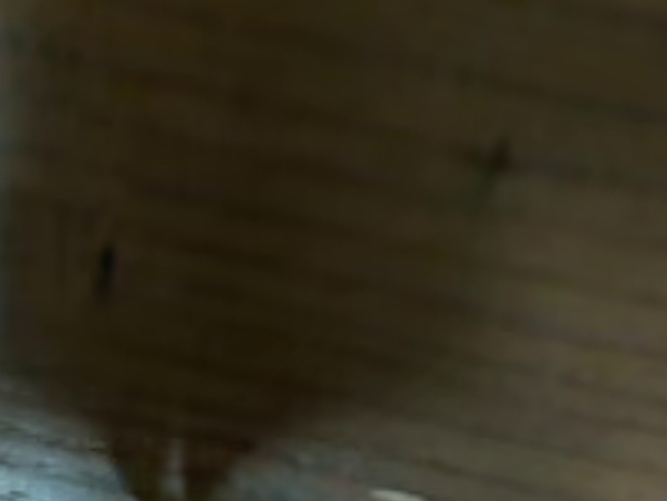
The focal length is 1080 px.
depth from camera for the spot at column 502, row 406
A: 11.2 cm
B: 18.5 cm
Answer: A
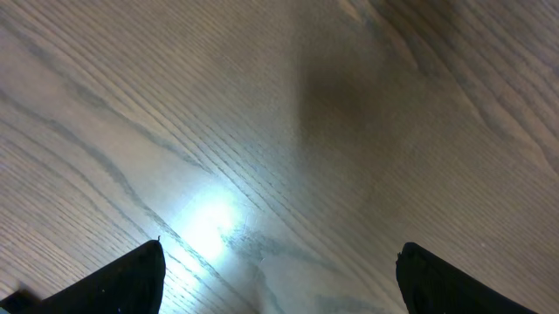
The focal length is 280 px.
depth from camera for the spot at column 356, row 214
A: 25.3 cm
B: 12.3 cm
Answer: A
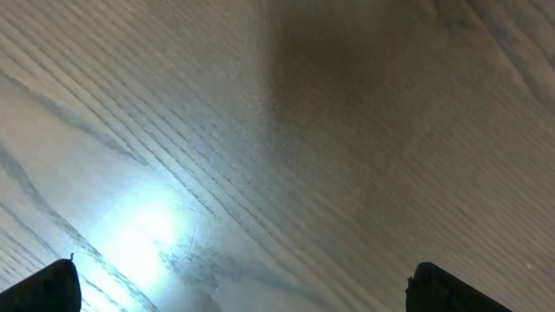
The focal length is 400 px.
depth from camera for the spot at column 439, row 163
A: 5.9 cm
B: 25.8 cm
C: 12.3 cm
D: 2.8 cm
Answer: B
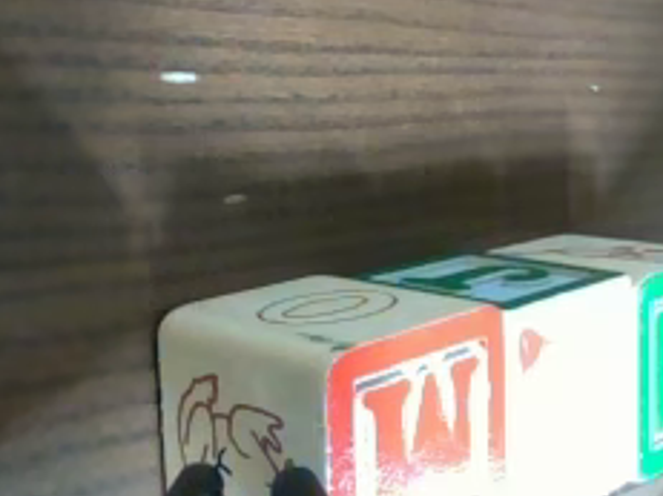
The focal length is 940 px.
depth from camera for the spot at column 566, row 41
A: 9.3 cm
B: 31.0 cm
C: 17.0 cm
D: 5.1 cm
Answer: C
